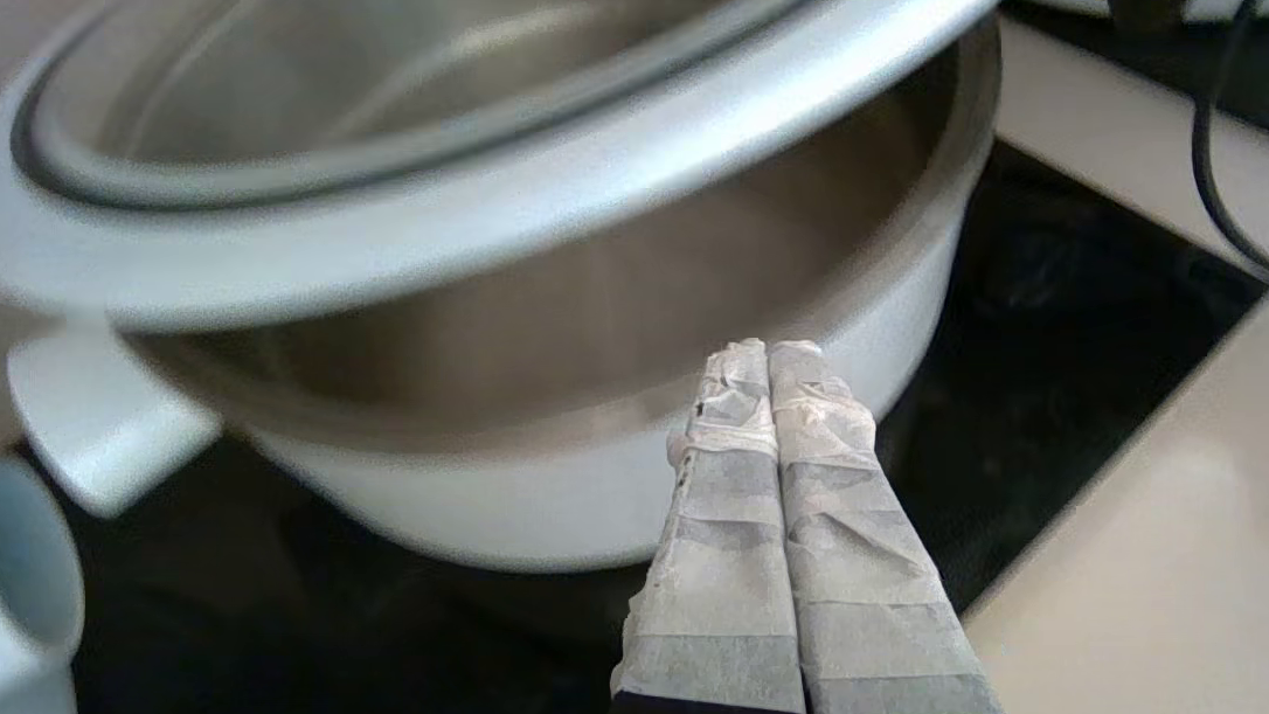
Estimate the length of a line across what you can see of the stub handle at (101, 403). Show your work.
True size ≈ 6.3 cm
Opposite edges: (48, 333), (161, 481)
Size in the image = sqrt((161 - 48)^2 + (481 - 333)^2) = 186 px
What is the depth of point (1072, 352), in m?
0.318
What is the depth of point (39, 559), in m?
0.238
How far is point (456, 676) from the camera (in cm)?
27.3
